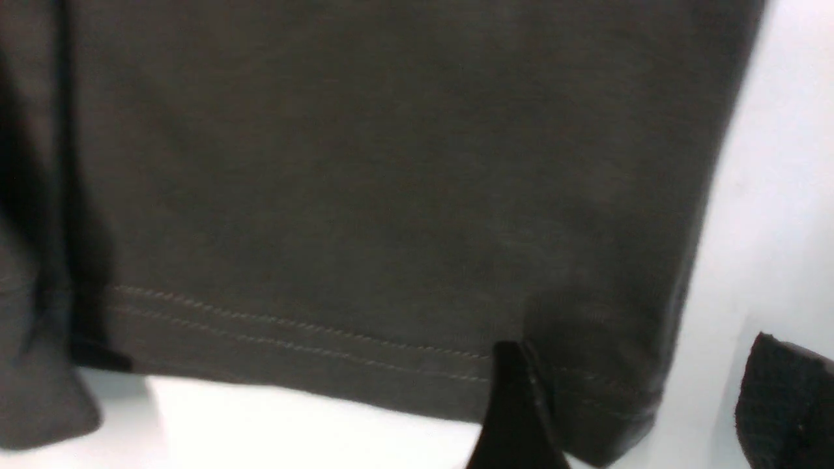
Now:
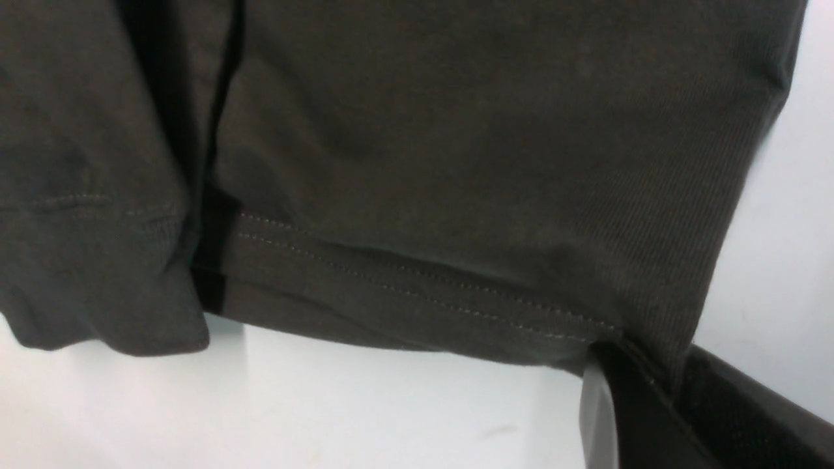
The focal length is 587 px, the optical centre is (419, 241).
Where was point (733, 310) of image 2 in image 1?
[725, 301]
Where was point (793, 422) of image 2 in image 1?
on the gripper
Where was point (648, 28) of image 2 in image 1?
out of view
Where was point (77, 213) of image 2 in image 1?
out of view
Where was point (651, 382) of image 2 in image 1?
on the gripper
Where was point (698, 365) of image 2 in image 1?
on the gripper
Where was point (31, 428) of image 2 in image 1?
out of view
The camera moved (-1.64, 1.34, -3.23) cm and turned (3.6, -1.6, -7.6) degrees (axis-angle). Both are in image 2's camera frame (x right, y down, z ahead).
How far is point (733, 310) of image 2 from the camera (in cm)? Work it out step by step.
In image 1: (725, 301)
Lens distortion: small
With the camera's turn undone = (725, 301) rotated by (-3.6, 1.6, 7.6) degrees = (736, 382)
Parallax in y = 382 − 310 = 72 px
Pixels from centre = 382 − 241 = 141 px
Depth = (focal length × move down − pixels from centre × move ahead) / parallax = (587 × 1.34 − 141 × (-3.23)) / 72 = (786.58 − (-455.43)) / 72 = 1242.01 / 72 = 17.3 cm
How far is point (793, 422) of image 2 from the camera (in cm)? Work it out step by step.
In image 1: it moves with the camera, so can't triangulate
Depth ≈ 8.9 cm
